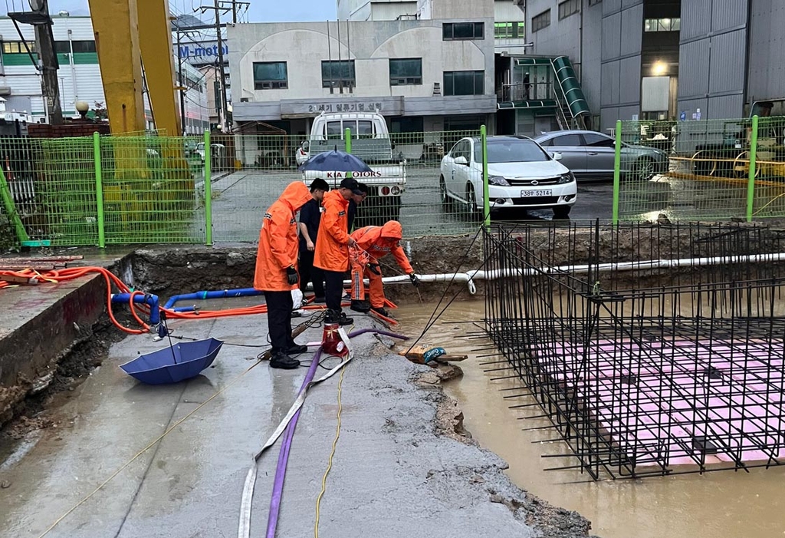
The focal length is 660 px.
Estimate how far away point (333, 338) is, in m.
6.20
